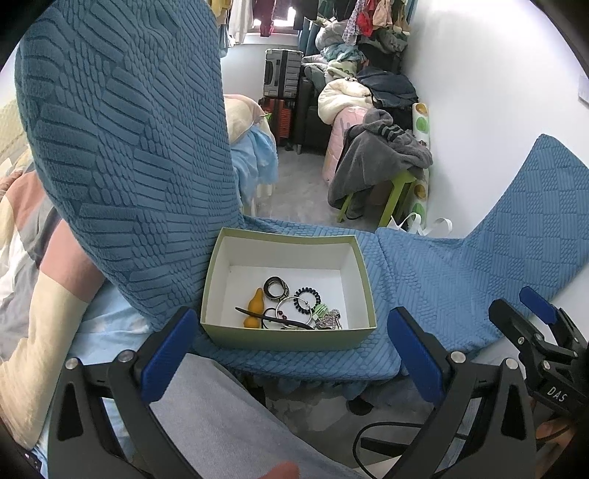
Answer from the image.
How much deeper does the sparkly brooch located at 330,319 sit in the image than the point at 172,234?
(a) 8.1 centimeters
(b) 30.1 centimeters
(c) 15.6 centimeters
(c)
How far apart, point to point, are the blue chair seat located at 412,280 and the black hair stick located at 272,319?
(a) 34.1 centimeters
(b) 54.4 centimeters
(a)
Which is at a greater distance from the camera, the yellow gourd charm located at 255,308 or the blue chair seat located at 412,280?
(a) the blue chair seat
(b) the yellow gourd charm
(a)
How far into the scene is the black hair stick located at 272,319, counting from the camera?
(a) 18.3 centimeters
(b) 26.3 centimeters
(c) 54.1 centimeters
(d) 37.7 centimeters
(d)
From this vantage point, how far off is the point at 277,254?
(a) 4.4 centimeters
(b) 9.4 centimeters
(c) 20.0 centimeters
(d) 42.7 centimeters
(d)
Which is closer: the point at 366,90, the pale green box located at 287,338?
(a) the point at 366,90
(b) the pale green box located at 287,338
(b)
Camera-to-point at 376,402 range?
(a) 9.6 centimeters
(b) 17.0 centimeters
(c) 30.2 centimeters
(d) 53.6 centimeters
(d)
